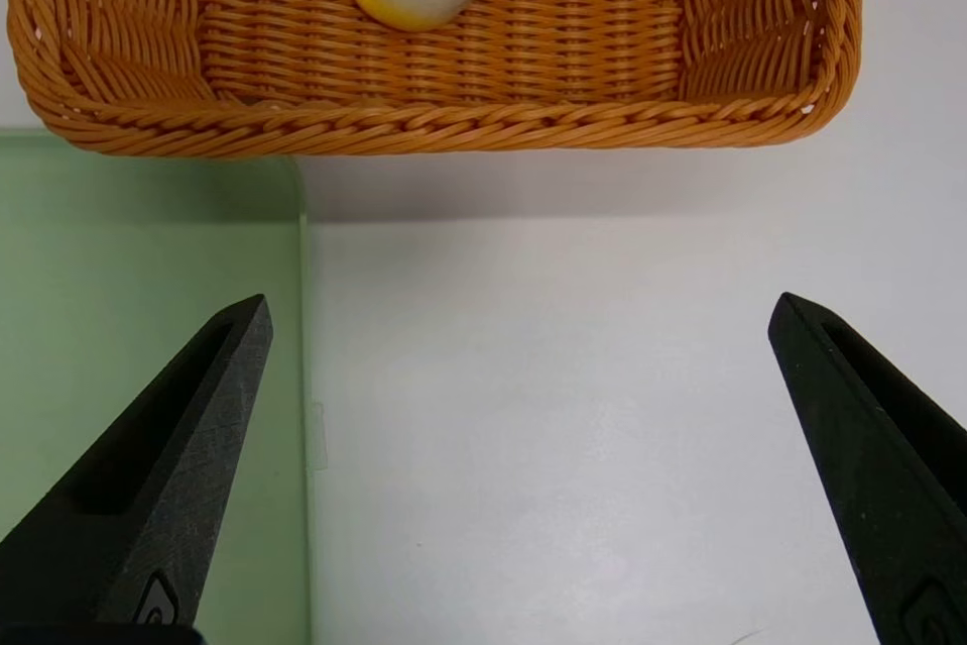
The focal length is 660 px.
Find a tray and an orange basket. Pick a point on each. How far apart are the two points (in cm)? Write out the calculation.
Tray: at (14, 329), depth ≈ 30.0 cm
Orange basket: at (415, 127), depth ≈ 22.1 cm
Gap across the image ≈ 20.2 cm
Depth gap = 30.0 - 22.1 = 7.9 cm
Distance = sqrt(gap across the image^2 + depth gap^2) = sqrt(20.2^2 + 7.9^2) = 21.7 cm
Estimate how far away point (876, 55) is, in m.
0.328
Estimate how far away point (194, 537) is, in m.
0.085
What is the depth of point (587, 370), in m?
0.314
